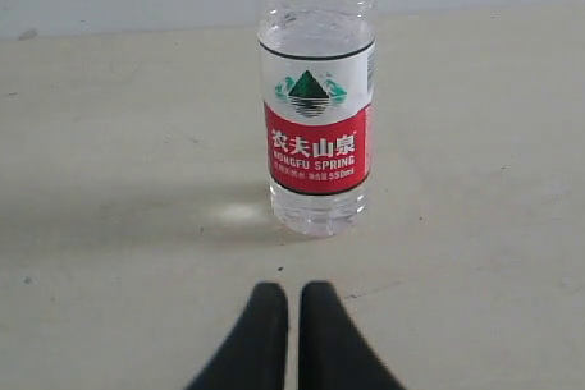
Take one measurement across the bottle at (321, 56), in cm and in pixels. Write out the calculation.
Physical span ≈ 6.0 cm
Edge pixels: (261, 56), (373, 56)
Apparent span = 373 − 261 = 112 px
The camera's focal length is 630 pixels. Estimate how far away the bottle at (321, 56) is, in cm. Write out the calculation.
Distance = focal length × physical span ÷ apparent span = 630 × 6.0 ÷ 112 = 33.8 cm
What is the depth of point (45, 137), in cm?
50.2
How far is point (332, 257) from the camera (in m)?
0.377
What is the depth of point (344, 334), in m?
0.096
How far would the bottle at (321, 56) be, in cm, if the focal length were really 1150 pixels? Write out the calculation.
Distance = focal length × physical span ÷ apparent span = 1150 × 6.0 ÷ 112 = 61.6 cm
